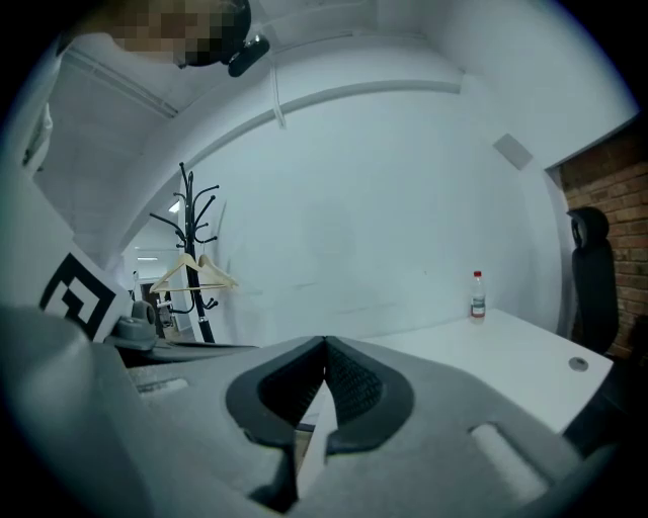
From the lens, the spot at pixel (249,331) is about 79.8 centimetres away.
Taking depth into account, the spot at pixel (425,217) and the spot at pixel (249,331) are 111.4 centimetres apart.
The actual distance between the spot at pixel (439,296) and the spot at pixel (249,171) is close to 123.7 centimetres.
